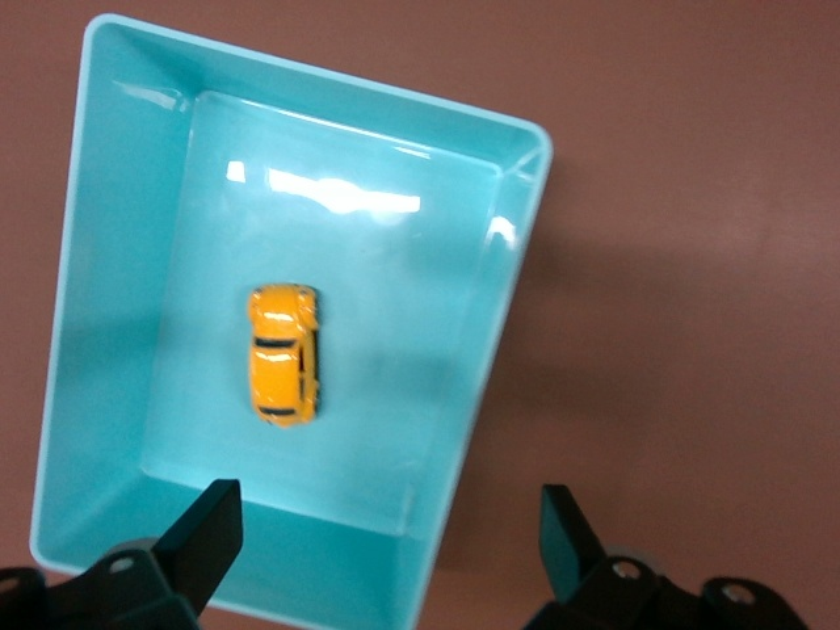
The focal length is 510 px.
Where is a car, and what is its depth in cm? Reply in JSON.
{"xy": [282, 353], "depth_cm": 34.8}
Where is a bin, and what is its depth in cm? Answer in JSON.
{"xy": [500, 316], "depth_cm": 28.4}
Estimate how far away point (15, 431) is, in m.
0.40
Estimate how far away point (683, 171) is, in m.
0.35
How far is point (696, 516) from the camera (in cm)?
40.3
